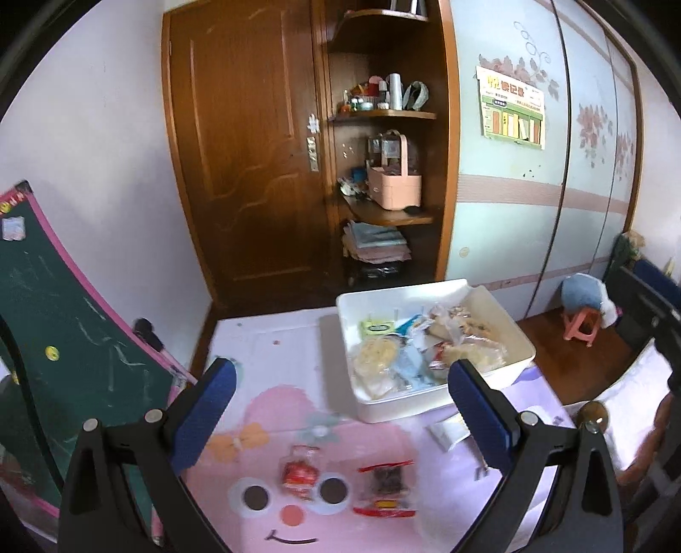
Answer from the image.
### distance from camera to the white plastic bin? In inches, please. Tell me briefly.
Around 14.4 inches.

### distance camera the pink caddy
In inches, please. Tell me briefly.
39.3 inches or so.

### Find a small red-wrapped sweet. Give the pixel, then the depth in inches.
column 299, row 472, 11.2 inches

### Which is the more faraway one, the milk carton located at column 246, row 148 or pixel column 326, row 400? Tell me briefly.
I can't spot any milk carton.

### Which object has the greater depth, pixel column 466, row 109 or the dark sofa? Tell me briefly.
I'd need a view that shows the dark sofa, and this one doesn't.

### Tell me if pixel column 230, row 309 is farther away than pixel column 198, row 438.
Yes

